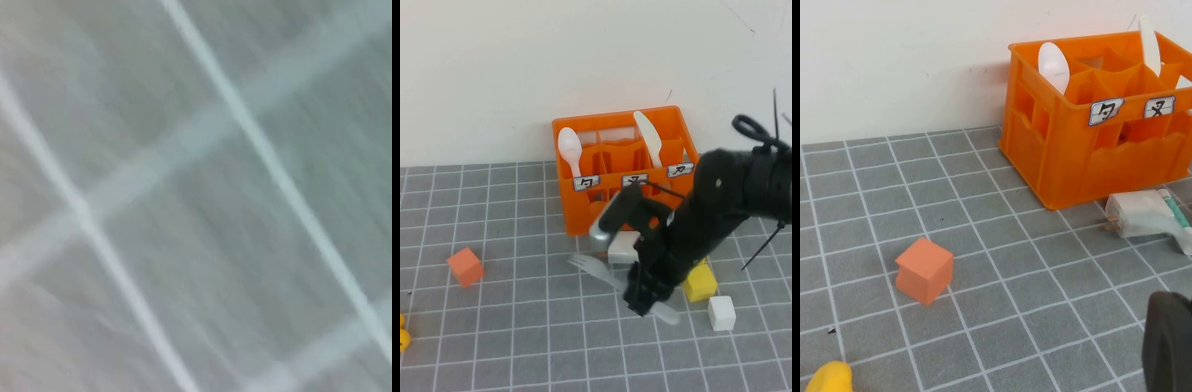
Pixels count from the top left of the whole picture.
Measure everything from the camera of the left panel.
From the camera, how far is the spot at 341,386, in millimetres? Roughly 191 mm
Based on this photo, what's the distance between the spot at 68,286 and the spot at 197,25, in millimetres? Roughly 61 mm
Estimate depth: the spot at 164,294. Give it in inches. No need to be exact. Roughly 8 in
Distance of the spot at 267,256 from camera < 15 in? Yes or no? Yes
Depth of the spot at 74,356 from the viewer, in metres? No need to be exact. Roughly 0.21 m
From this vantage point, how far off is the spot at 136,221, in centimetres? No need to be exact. Roughly 20 cm
